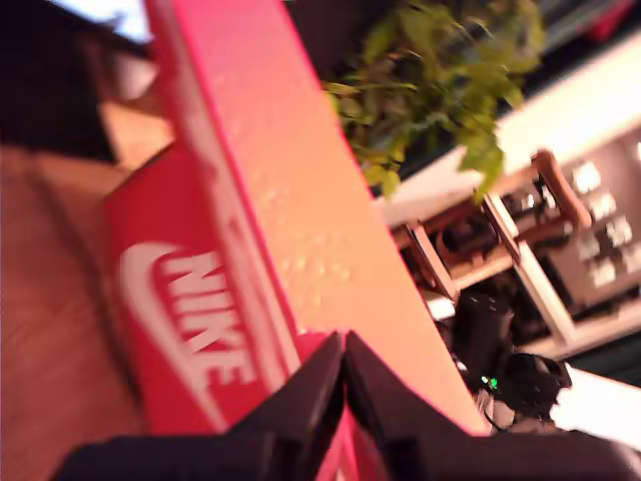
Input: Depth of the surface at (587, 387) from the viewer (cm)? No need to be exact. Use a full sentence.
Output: The surface at (587, 387) sits 51cm from the camera.
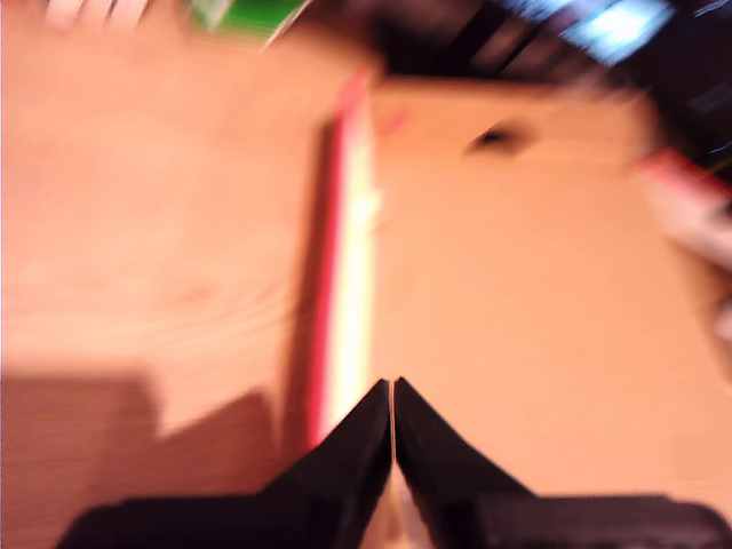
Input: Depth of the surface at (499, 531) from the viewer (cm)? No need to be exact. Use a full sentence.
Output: The surface at (499, 531) sits 5cm from the camera.
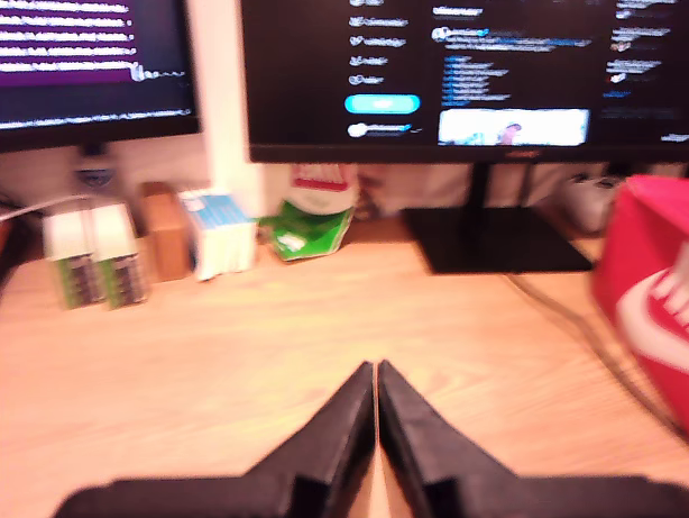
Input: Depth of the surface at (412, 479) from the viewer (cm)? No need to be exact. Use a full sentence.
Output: The surface at (412, 479) sits 8cm from the camera.
